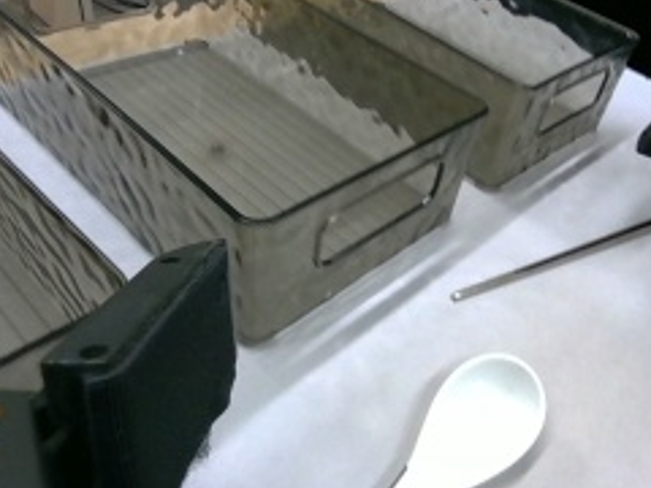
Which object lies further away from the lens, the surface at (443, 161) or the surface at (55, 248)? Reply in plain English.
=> The surface at (443, 161) lies farther out.
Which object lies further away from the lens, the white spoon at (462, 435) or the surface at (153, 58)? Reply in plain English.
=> The surface at (153, 58) lies farther out.
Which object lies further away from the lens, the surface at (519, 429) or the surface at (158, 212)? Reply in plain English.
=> The surface at (158, 212) lies farther out.
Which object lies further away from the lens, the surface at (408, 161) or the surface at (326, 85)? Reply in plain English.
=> The surface at (326, 85) lies farther out.
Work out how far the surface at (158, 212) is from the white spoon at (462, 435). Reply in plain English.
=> About 16.2 cm apart.
